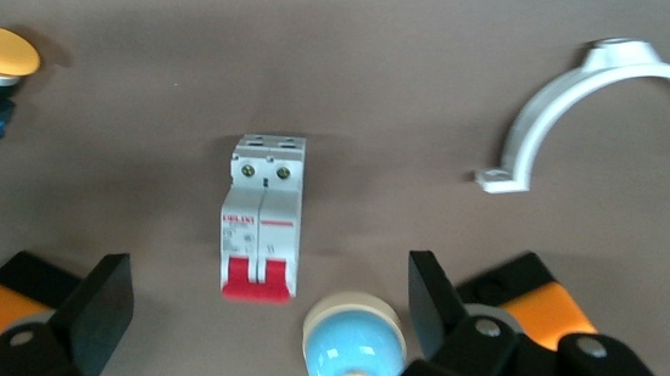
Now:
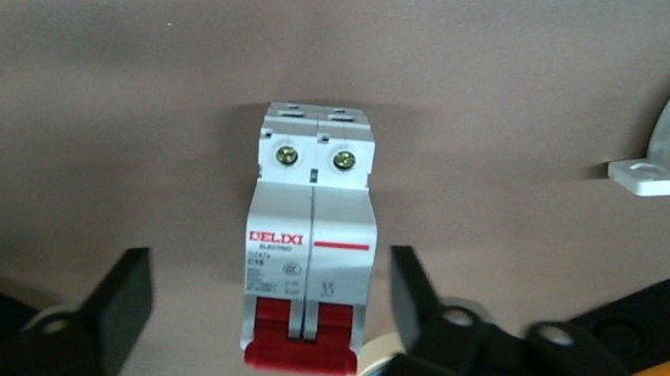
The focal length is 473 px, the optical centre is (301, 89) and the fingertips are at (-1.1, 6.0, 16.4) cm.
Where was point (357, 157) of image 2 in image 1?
[291, 171]
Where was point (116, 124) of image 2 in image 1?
[142, 151]
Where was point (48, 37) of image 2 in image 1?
[96, 93]
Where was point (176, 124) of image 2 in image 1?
[181, 150]
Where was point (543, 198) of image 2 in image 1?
[434, 196]
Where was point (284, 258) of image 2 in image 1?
[243, 231]
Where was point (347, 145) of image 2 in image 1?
[285, 163]
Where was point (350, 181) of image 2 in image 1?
[287, 186]
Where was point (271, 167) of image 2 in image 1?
[239, 177]
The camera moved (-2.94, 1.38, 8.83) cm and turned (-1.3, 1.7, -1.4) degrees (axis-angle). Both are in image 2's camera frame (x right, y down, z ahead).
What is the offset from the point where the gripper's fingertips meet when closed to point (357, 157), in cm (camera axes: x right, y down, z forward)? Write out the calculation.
Match in image 1: (291, 171)
Lens distortion: small
With the camera's turn undone = (291, 171) rotated by (1.3, -1.7, 1.4) degrees = (275, 160)
Shift in x = 275 - 357 = -82 px
Pixels from centre = 275 - 301 = -26 px
Depth = (focal length * move right - pixels from centre * move ahead) / shift = (473 * (-2.94) - (-26) * 8.83) / (-82) = (-1390.62 - (-229.58)) / (-82) = -1161.04 / (-82) = 14.2 cm
Right of the camera = (x - centre x) * depth / focal length = (357 - 301) * 14.2 / 473 = 1.7 cm
Down from the camera = (y - centre y) * depth / focal length = (157 - 89) * 14.2 / 473 = 2.0 cm
Offset = (right, down, depth) - fingertips = (1.7, 2.0, 14.2) - (-1.1, 6.0, 16.4) = (2.8, -4.0, -2.2) cm
Would the fingertips close on that exact spot? no
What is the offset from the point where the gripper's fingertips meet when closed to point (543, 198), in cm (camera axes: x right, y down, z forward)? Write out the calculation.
Match in image 1: (434, 196)
Lens distortion: small
With the camera's turn undone = (434, 196) rotated by (1.3, -1.7, 1.4) degrees = (416, 187)
Shift in x = 416 - 543 = -127 px
Pixels from centre = 416 - 301 = 115 px
Depth = (focal length * move right - pixels from centre * move ahead) / shift = (473 * (-2.94) - 115 * 8.83) / (-127) = (-1390.62 - 1015.45) / (-127) = -2406.07 / (-127) = 18.9 cm
Right of the camera = (x - centre x) * depth / focal length = (543 - 301) * 18.9 / 473 = 9.7 cm
Down from the camera = (y - centre y) * depth / focal length = (198 - 89) * 18.9 / 473 = 4.4 cm
Offset = (right, down, depth) - fingertips = (9.7, 4.4, 18.9) - (-1.1, 6.0, 16.4) = (10.8, -1.6, 2.5) cm
Would the fingertips close on that exact spot? no
